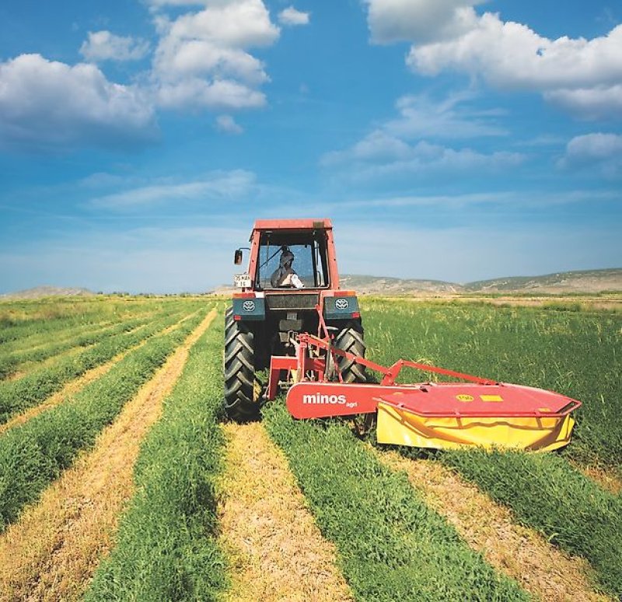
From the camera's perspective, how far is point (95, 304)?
37250 mm

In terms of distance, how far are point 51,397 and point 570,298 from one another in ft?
154

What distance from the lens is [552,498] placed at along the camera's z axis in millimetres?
3402

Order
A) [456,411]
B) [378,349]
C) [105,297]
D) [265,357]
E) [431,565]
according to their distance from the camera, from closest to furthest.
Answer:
[431,565] < [456,411] < [265,357] < [378,349] < [105,297]

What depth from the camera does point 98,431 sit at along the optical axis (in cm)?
576

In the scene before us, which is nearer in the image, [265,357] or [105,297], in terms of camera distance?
[265,357]

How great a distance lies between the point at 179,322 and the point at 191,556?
21.2m

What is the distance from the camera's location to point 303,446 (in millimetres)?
4570

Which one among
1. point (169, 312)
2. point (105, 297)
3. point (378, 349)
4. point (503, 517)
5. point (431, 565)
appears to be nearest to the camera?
point (431, 565)

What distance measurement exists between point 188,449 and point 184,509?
117cm

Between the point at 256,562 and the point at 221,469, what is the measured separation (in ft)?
5.04

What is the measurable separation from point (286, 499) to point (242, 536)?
577mm

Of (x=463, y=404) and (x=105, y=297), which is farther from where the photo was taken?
(x=105, y=297)

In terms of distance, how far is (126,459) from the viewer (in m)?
4.90

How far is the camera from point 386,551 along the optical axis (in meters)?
2.81

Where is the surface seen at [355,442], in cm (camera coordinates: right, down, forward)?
(48, 151, 476)

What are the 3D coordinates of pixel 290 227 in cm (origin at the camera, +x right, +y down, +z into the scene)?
(-28, -101, 612)

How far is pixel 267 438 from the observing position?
5348mm

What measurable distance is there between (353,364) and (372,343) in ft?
19.6

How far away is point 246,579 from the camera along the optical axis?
2846mm

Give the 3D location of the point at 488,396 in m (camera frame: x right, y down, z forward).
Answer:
(1.80, 0.96, 4.48)

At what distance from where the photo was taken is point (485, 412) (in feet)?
14.0

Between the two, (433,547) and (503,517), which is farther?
(503,517)
